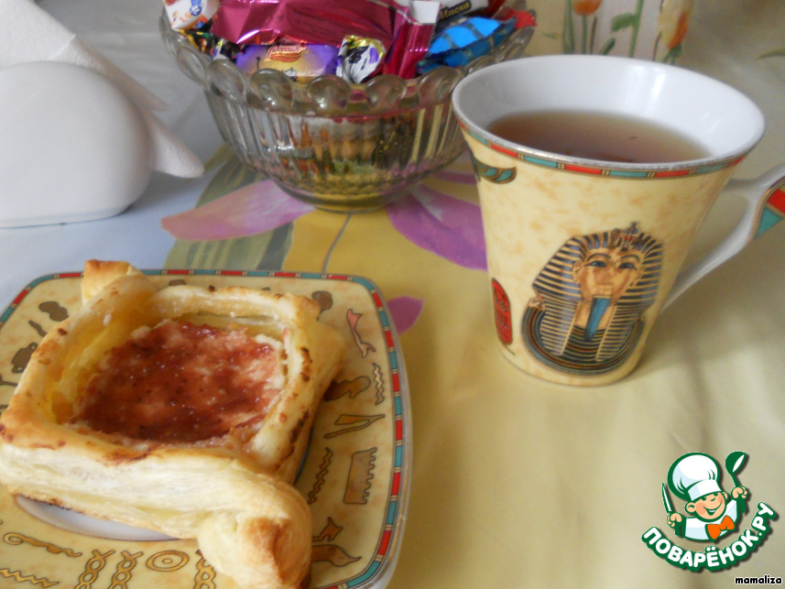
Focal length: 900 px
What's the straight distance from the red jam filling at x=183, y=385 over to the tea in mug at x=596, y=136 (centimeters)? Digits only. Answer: 17.1
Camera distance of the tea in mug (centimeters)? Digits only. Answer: 32.1
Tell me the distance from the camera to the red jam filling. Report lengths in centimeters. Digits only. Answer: 30.9
